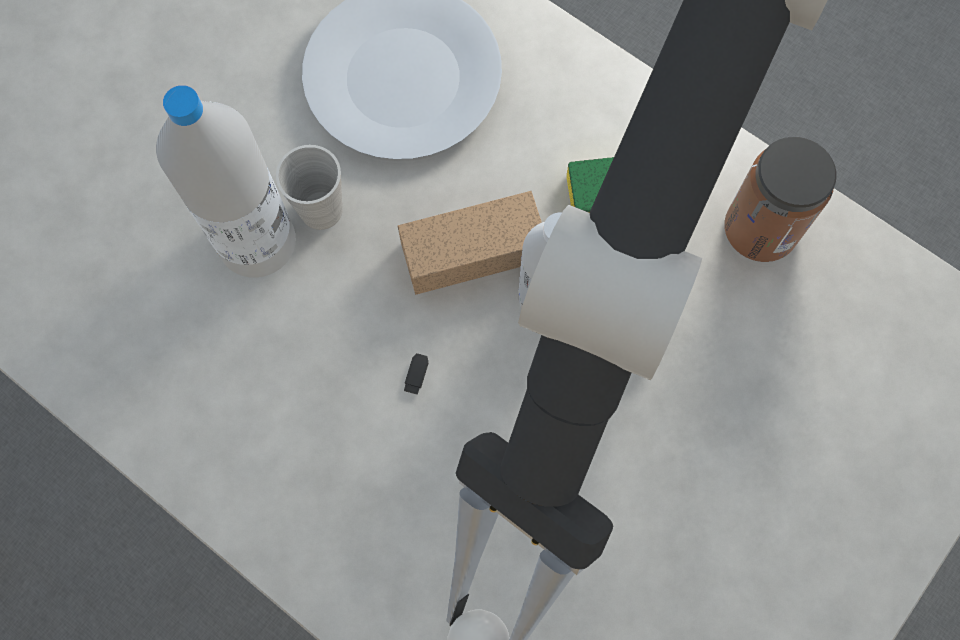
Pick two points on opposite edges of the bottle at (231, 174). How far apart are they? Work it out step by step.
Physical size ≈ 8.6 cm
Opposite edges: (185, 204), (261, 155)
Size in the image = √((261 - 185)² + (204 - 155)²) = 90 px
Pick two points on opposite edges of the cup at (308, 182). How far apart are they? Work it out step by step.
Physical size ≈ 8.9 cm
Opposite edges: (307, 145), (310, 226)
Size in the image = √((310 - 307)² + (226 - 145)²) = 81 px
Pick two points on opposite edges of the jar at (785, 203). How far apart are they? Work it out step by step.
Physical size ≈ 8.1 cm
Opposite edges: (747, 174), (812, 223)
Size in the image = √((812 - 747)² + (223 - 174)²) = 81 px
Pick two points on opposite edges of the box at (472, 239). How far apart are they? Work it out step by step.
Physical size ≈ 7.6 cm
Opposite edges: (464, 208), (482, 276)
Size in the image = √((482 - 464)² + (276 - 208)²) = 70 px
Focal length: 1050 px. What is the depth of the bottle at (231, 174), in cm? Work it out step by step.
Distance = focal length × physical size / size in the image = 1050 × 8.6 / 90 = 100.3 cm
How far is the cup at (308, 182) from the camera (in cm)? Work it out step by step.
Distance = focal length × physical size / size in the image = 1050 × 8.9 / 81 = 115.4 cm
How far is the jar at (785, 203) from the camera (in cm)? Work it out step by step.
Distance = focal length × physical size / size in the image = 1050 × 8.1 / 81 = 105.0 cm
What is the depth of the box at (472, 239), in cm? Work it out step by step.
Distance = focal length × physical size / size in the image = 1050 × 7.6 / 70 = 114.0 cm
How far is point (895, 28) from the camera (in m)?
2.08
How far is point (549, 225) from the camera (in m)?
0.98
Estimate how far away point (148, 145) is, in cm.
122.0
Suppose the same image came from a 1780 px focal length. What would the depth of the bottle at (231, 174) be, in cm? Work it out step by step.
Distance = focal length × physical size / size in the image = 1780 × 8.6 / 90 = 170.1 cm
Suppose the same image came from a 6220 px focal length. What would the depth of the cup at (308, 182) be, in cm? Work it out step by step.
Distance = focal length × physical size / size in the image = 6220 × 8.9 / 81 = 683.4 cm
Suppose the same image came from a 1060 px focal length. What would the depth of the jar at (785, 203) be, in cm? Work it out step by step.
Distance = focal length × physical size / size in the image = 1060 × 8.1 / 81 = 106.0 cm
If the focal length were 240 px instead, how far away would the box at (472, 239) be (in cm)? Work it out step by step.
Distance = focal length × physical size / size in the image = 240 × 7.6 / 70 = 26.1 cm
